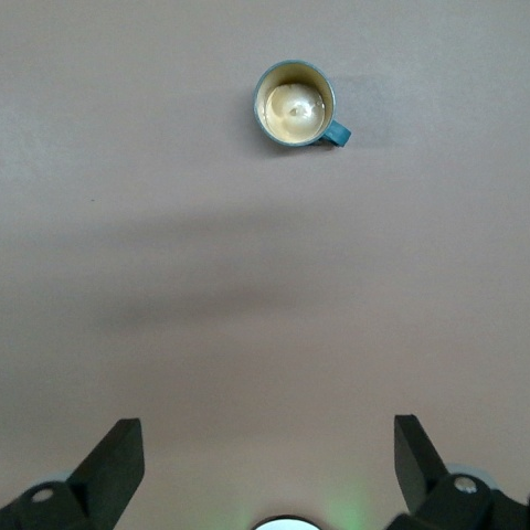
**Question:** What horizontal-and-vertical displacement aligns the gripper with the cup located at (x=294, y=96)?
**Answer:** right 0.4 inches; up 8.7 inches

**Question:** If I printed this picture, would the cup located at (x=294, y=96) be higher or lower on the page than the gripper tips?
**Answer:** higher

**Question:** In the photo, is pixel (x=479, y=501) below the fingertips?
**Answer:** yes

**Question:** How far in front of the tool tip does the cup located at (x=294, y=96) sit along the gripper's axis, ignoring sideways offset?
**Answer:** 14.7 inches

